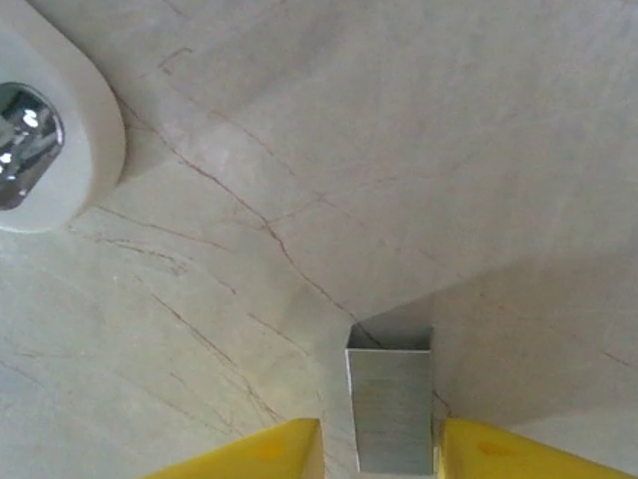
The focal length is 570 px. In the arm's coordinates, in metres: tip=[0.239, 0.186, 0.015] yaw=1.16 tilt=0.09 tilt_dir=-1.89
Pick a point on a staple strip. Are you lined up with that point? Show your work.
Staple strip: at (392, 411)
Spot straight below the gripper: (378, 448)
Error right in the picture: about 0.002 m
Error up in the picture: about 0.007 m
Picture right, in the arm's axes = (cos(yaw), sin(yaw)) = (cos(1.16), sin(1.16)) = (0.399, 0.917)
Picture up, in the arm's axes = (-sin(yaw), cos(yaw)) = (-0.917, 0.399)
Move = error right * picture right + error up * picture up = 0.002 * (0.399, 0.917) + 0.007 * (-0.917, 0.399) = (-0.006, 0.005) m
Goal = tip + move = (0.239, 0.186) + (-0.006, 0.005) = (0.233, 0.191) m
Length of the move = sqrt((-0.006)^2 + 0.005^2) = 0.008 m
Lined up (within 0.02 m)? 0.008 < 0.02, so yes
